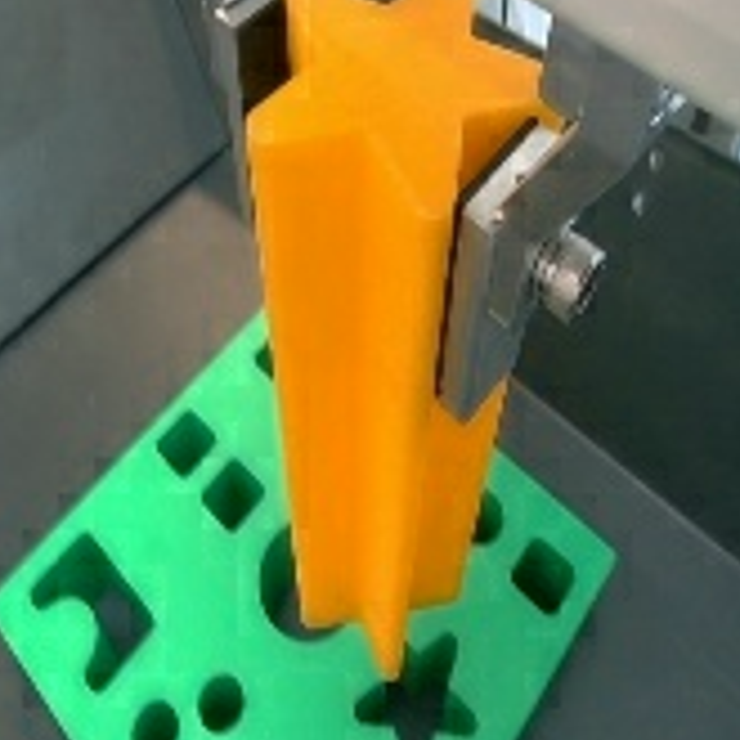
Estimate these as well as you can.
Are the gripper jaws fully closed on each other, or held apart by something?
Held apart by a part
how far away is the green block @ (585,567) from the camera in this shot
35.7 centimetres
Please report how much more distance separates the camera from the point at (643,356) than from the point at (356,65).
25.9 centimetres
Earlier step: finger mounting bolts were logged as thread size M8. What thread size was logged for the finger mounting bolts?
M8
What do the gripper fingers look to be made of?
Metal
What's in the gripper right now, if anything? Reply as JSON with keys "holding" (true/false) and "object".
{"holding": true, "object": "orange star-shaped prism"}
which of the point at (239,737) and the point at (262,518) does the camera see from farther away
The point at (262,518)
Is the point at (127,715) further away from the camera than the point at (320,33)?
Yes
